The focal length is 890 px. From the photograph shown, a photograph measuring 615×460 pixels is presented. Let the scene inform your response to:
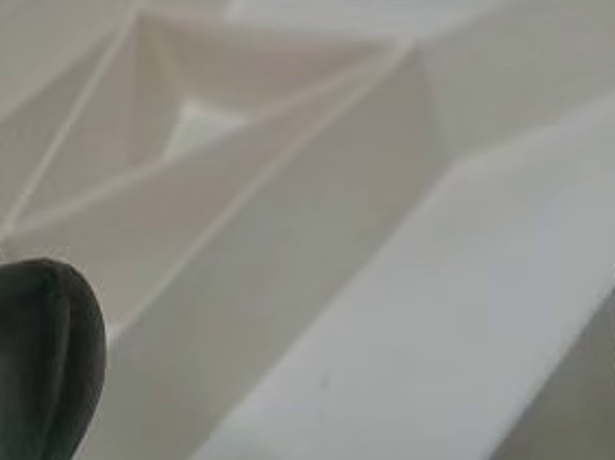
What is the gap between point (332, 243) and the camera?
0.182m

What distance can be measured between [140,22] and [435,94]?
0.108 metres

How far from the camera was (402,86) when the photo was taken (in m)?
0.192

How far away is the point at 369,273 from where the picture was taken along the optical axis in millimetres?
184

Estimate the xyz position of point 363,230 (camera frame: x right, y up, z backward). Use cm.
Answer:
(1.2, 0.0, -18.6)

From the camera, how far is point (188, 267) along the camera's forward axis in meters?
0.161

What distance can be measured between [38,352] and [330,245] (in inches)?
4.01

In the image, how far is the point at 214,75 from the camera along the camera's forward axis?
0.846ft

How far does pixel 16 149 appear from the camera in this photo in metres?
0.242

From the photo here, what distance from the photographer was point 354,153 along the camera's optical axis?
0.185 metres

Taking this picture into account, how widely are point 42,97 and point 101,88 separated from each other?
24 millimetres

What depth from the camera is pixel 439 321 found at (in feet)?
0.535

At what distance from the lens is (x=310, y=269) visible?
7.03 inches

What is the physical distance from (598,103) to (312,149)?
0.068m

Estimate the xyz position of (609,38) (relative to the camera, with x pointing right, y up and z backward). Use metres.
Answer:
(0.069, 0.043, -0.200)

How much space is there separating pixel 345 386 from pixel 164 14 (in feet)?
0.491

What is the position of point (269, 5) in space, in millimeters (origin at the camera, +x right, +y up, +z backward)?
(-13, 76, -298)
